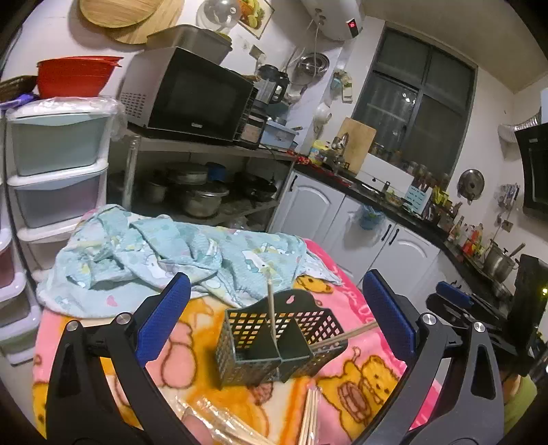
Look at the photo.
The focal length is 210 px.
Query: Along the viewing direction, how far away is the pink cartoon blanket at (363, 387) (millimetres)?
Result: 290 millimetres
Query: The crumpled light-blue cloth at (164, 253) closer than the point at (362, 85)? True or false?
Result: true
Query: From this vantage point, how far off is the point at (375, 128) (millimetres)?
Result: 1775 millimetres
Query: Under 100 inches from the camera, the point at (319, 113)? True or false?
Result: true
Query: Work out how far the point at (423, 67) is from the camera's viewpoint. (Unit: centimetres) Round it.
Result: 135 centimetres
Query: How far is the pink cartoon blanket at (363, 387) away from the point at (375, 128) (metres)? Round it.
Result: 2.09 metres
